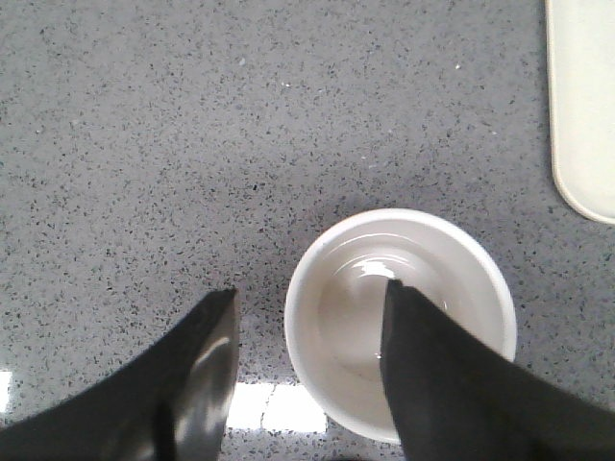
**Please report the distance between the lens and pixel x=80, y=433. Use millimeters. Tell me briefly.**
Pixel x=80, y=433 lies at roughly 62 millimeters from the camera.

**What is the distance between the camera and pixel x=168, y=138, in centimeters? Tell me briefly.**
Pixel x=168, y=138 lies at roughly 32 centimeters from the camera.

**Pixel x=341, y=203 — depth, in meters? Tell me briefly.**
From the viewpoint of this photo, pixel x=341, y=203 is 0.30 meters away.

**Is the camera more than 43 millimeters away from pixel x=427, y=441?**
Yes

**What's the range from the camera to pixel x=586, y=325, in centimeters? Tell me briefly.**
Pixel x=586, y=325 is at a depth of 27 centimeters.

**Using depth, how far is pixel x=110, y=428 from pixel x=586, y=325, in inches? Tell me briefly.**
Measured in 3D, the distance from pixel x=110, y=428 to pixel x=586, y=325 is 11 inches.

